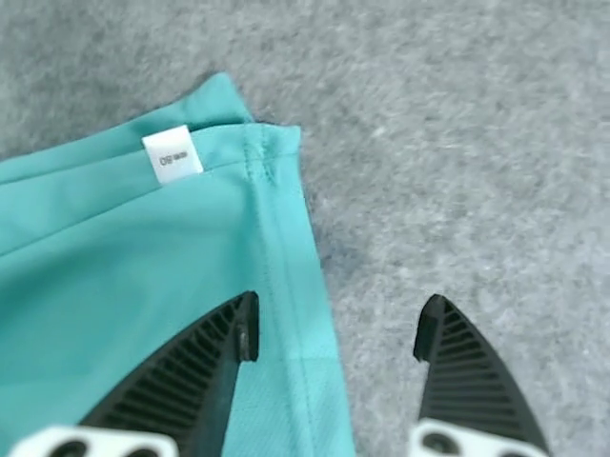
d(the white label at (172, 155), point (71, 347)) - 0.073 meters.
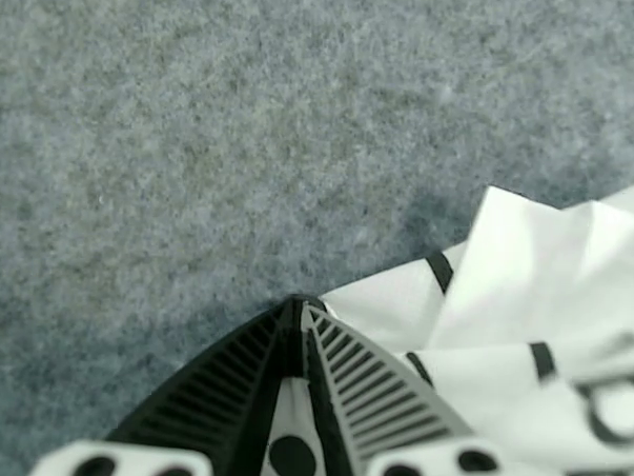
d(point (182, 230), point (433, 130)) - 0.072 meters.
